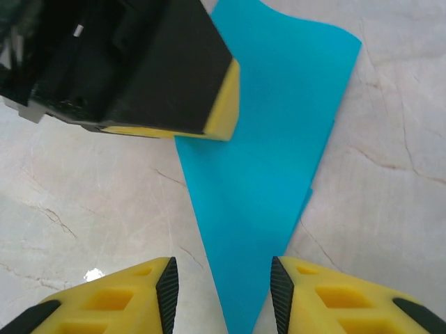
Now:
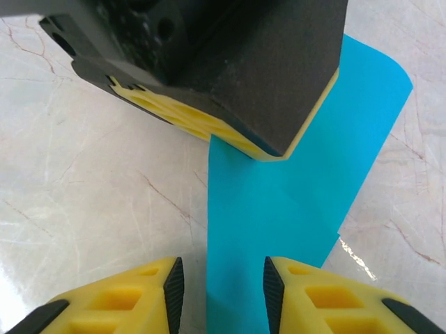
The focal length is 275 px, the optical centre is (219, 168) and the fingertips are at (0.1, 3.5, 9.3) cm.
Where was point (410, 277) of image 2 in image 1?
[376, 187]
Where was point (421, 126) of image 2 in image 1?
[372, 59]
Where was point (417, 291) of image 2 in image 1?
[384, 196]
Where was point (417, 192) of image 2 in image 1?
[375, 116]
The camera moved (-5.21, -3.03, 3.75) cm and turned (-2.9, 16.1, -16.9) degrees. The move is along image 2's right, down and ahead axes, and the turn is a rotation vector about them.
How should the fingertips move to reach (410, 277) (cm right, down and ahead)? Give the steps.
Same point in image 1: (376, 187)
Lens distortion: small
Corrected for the turn = (376, 187) rotated by (2.9, -16.1, 16.9) degrees = (277, 201)
Shift in x = 277 - 410 = -133 px
Pixels from centre = 277 - 219 = 58 px
Depth = (focal length × move right - pixels from centre × move ahead) / shift = (275 × (-5.21) - 58 × 3.75) / (-133) = (-1432.75 - 217.5) / (-133) = -1650.25 / (-133) = 12.4 cm
Right of the camera = (x - centre x) × depth / focal length = (410 - 219) × 12.4 / 275 = 8.6 cm
Down from the camera = (y - centre y) × depth / focal length = (277 - 168) × 12.4 / 275 = 4.9 cm
Offset = (right, down, depth) - fingertips = (8.6, 4.9, 12.4) - (0.1, 3.5, 9.3) = (8.5, 1.4, 3.1) cm
Between the fingers? no
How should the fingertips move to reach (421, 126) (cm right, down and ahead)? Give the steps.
Same point in image 1: (372, 59)
Lens distortion: small
Corrected for the turn = (372, 59) rotated by (2.9, -16.1, 16.9) degrees = (308, 91)
Shift in x = 308 - 421 = -113 px
Pixels from centre = 308 - 219 = 89 px
Depth = (focal length × move right - pixels from centre × move ahead) / shift = (275 × (-5.21) - 89 × 3.75) / (-113) = (-1432.75 - 333.75) / (-113) = -1766.5 / (-113) = 15.6 cm
Right of the camera = (x - centre x) × depth / focal length = (421 - 219) × 15.6 / 275 = 11.5 cm
Down from the camera = (y - centre y) × depth / focal length = (126 - 168) × 15.6 / 275 = -2.4 cm
Offset = (right, down, depth) - fingertips = (11.5, -2.4, 15.6) - (0.1, 3.5, 9.3) = (11.4, -5.9, 6.3) cm
Between the fingers? no
